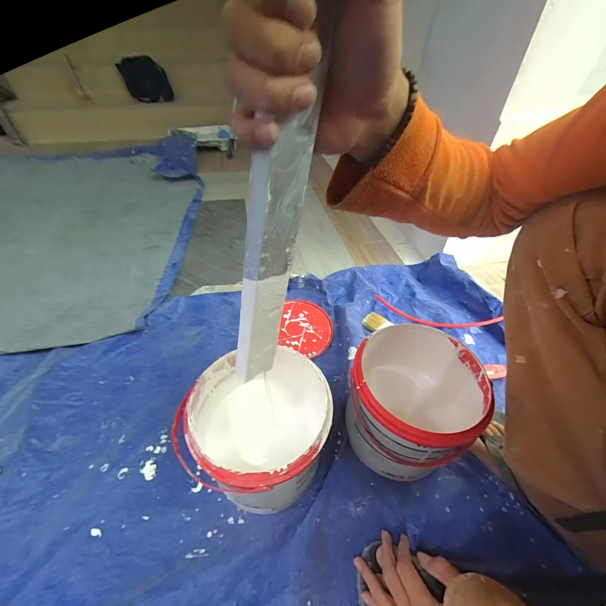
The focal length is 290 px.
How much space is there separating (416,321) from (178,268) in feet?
2.246

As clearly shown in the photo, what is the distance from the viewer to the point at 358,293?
0.748 meters

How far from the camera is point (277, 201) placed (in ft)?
0.663

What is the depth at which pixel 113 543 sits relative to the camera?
0.408 m

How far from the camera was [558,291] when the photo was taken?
28.3 centimetres

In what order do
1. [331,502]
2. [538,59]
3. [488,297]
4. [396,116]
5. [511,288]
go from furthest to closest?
1. [488,297]
2. [538,59]
3. [331,502]
4. [511,288]
5. [396,116]

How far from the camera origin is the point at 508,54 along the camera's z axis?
0.516 metres

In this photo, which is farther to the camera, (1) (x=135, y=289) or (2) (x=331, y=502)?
(1) (x=135, y=289)

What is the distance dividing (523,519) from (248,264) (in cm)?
55.0

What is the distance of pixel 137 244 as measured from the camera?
37.81 inches

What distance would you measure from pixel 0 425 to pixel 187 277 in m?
0.482

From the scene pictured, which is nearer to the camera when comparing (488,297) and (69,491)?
(69,491)

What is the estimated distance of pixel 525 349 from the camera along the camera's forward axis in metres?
0.359

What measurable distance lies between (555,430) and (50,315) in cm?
100.4

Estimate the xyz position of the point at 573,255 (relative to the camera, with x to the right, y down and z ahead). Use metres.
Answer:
(0.253, -0.045, 0.268)

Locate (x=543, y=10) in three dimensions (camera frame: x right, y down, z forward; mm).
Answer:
(394, -480, 470)

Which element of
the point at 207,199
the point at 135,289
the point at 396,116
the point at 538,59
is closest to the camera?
the point at 396,116

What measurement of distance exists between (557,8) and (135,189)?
137.1cm

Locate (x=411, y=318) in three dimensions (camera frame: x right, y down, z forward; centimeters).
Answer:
(27.0, 3.9, 71.3)

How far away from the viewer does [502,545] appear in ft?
1.334

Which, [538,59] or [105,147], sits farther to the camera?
[105,147]

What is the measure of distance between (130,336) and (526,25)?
0.965 m

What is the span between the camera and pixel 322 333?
0.674 meters
